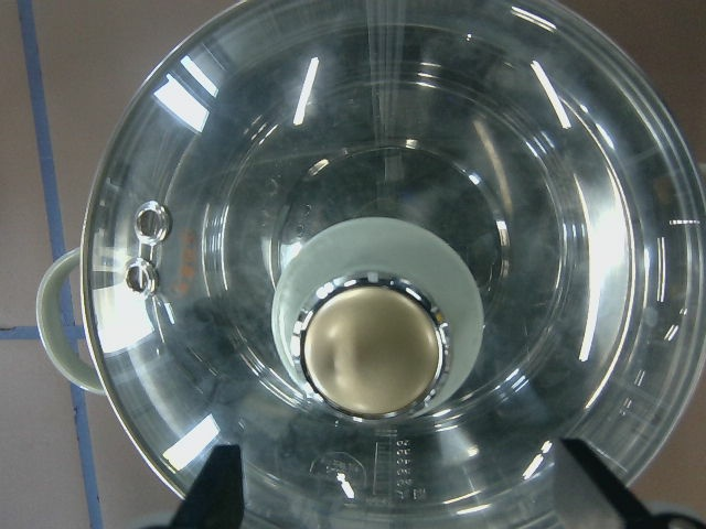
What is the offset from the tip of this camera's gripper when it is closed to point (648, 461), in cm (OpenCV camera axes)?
(10.2, 1.8, 3.8)

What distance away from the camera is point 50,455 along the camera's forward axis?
0.38m

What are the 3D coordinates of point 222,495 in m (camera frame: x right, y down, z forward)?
(-0.033, 0.057, 0.123)

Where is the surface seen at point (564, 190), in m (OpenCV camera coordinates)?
(0.100, -0.035, 0.249)

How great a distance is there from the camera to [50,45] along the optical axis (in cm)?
32.7

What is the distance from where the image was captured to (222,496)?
0.12 meters

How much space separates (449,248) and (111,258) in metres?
0.14

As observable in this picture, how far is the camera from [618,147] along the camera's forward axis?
19.9 centimetres

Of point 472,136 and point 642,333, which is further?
point 472,136

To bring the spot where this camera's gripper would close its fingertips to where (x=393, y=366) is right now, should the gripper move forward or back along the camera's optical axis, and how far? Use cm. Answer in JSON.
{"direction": "back", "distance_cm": 1.9}

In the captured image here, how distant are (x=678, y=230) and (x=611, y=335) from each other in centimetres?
5.6

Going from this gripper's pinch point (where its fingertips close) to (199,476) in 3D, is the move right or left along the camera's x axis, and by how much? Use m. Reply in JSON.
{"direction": "left", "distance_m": 0.050}

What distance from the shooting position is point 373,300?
0.14 m

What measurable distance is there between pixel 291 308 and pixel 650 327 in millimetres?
144

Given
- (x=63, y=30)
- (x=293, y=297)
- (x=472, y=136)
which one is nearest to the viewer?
(x=293, y=297)

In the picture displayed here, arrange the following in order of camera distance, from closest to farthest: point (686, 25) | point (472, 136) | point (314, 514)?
point (314, 514)
point (472, 136)
point (686, 25)

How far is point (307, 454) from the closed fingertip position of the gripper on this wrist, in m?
0.10

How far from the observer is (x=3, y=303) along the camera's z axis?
362mm

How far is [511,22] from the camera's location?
0.616 ft

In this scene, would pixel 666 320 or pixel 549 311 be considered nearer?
pixel 666 320

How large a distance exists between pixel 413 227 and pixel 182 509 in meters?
0.10

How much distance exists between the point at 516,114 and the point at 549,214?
0.06m

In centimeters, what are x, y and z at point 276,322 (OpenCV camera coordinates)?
(-2.7, 2.0, 16.6)

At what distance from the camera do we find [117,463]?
37.6 cm

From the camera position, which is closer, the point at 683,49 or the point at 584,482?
the point at 584,482

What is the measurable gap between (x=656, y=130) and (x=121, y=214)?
0.678 ft

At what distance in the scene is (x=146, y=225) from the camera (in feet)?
0.71
